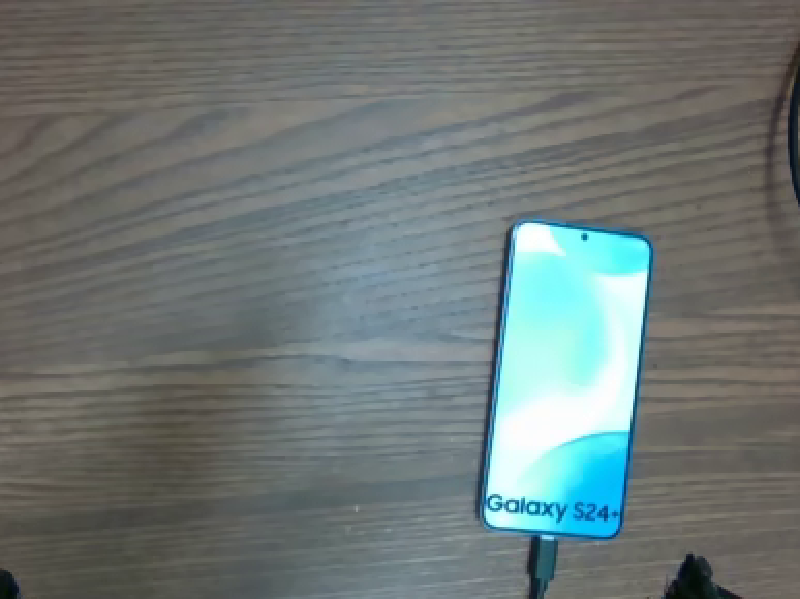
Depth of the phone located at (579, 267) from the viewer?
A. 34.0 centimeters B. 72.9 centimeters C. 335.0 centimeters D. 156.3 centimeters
A. 34.0 centimeters
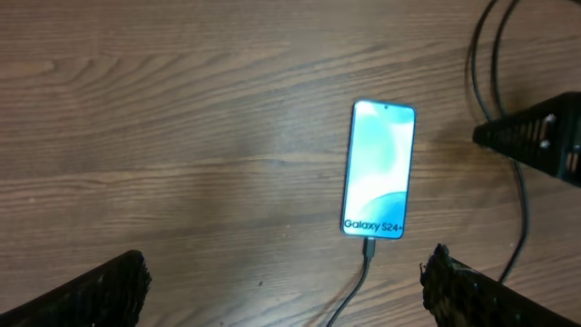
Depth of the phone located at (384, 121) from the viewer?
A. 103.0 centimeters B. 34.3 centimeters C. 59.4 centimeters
B. 34.3 centimeters
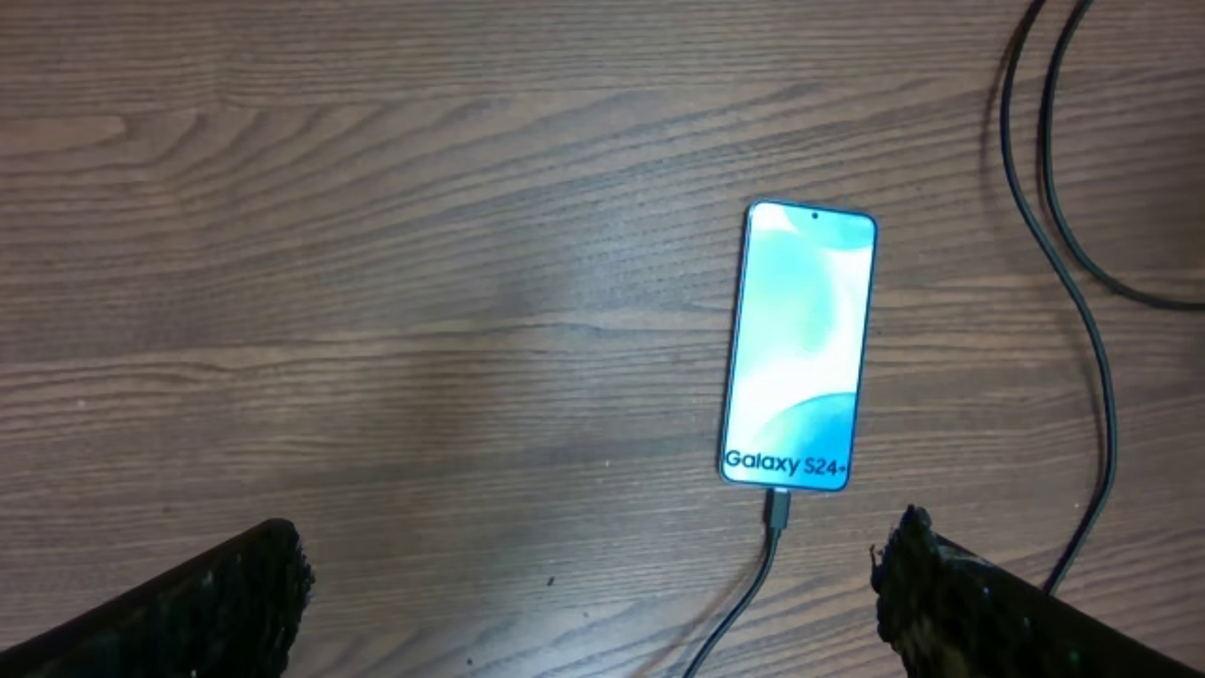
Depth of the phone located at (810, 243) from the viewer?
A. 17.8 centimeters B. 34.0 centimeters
B. 34.0 centimeters
